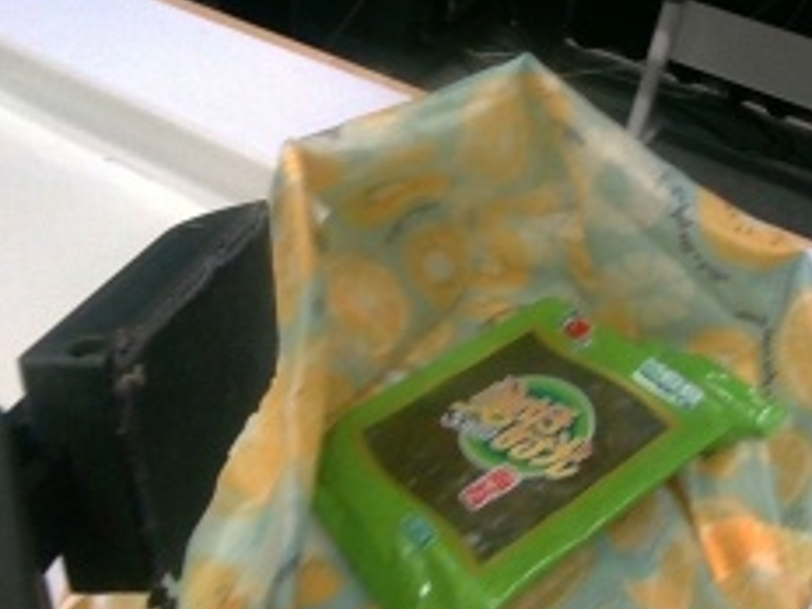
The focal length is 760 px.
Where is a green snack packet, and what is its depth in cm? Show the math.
Pixel: (495, 456)
Edges: (355, 565), (661, 349)
Size in the image = sqrt((661 - 355)^2 + (565 - 349)^2) = 375 px
True size: about 14.3 cm
Depth = focal length * true size / size in the image = 760 * 14.3 / 375 = 29.0 cm
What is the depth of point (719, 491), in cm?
26.5
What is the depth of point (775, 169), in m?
2.019
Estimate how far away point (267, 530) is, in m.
0.196
